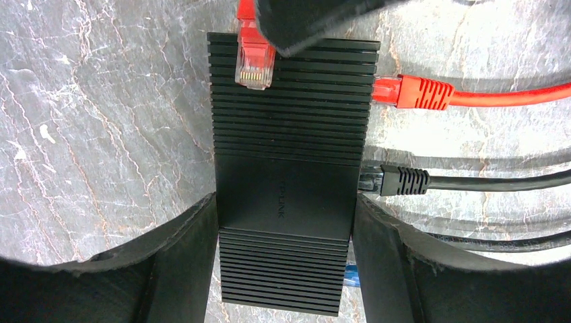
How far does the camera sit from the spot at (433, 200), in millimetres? 157 millimetres
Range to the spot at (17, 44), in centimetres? 14.6 centimetres
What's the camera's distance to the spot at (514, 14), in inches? 4.8 inches
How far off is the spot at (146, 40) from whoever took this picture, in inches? 5.5 inches
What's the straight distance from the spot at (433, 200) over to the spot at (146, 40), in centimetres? 16.7 centimetres
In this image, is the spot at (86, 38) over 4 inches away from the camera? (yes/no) yes
